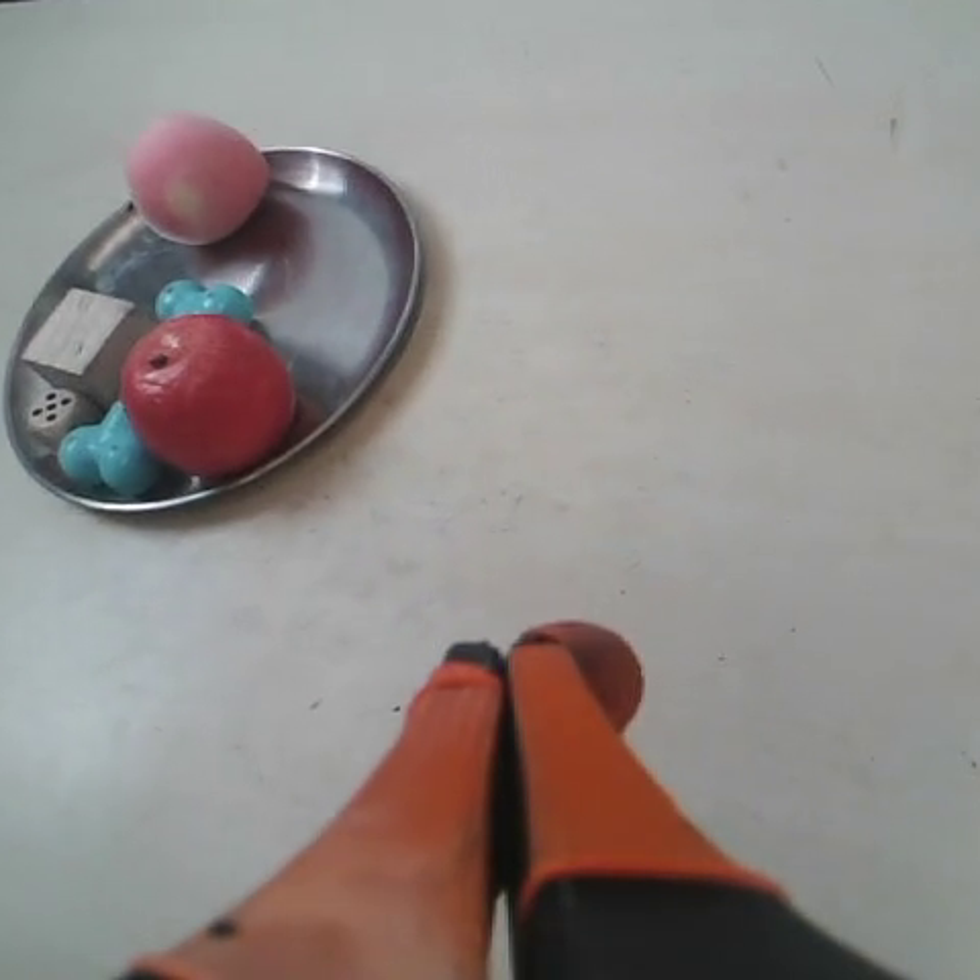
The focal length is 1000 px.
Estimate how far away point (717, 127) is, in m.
0.57
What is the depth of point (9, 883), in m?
0.44
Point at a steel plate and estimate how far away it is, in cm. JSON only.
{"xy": [354, 246], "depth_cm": 60.6}
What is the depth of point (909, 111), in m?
0.54
